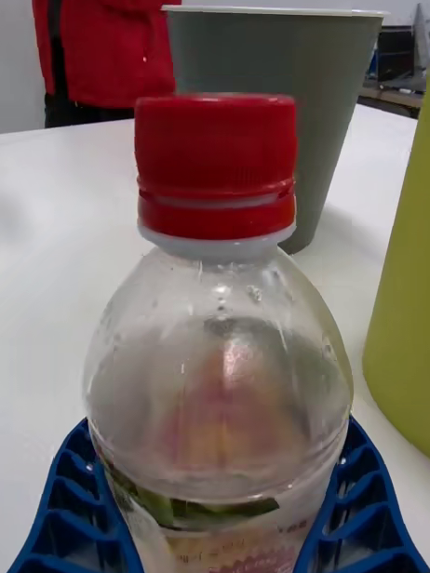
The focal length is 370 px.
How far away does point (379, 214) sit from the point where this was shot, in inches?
20.1 inches.
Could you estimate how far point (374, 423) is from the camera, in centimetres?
25.2 centimetres.
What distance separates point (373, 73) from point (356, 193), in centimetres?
166.2 centimetres.
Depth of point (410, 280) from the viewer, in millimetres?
204 millimetres.
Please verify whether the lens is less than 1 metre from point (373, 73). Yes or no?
No.
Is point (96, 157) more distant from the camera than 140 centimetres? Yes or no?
No.
